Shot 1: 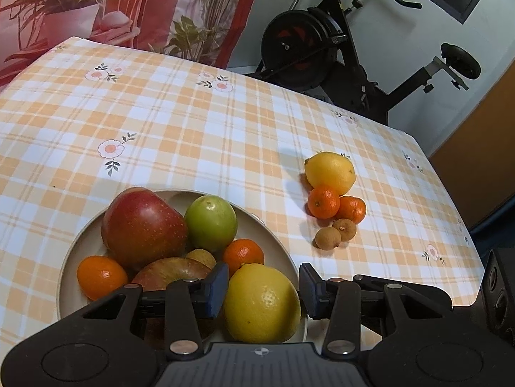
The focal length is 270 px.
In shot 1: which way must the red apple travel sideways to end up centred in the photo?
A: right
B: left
A: right
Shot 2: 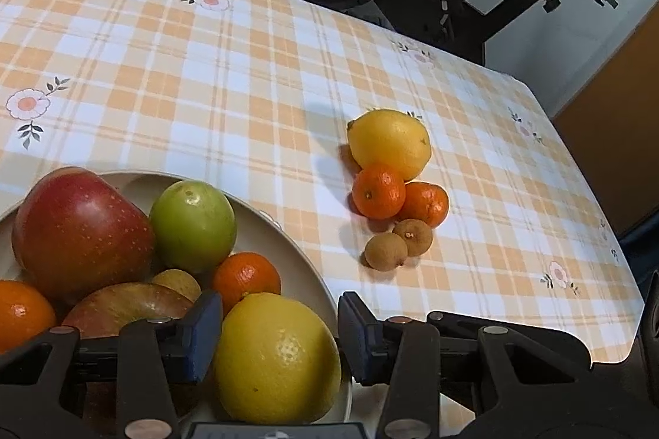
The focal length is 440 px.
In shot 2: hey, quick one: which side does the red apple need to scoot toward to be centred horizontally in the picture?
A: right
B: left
A: right
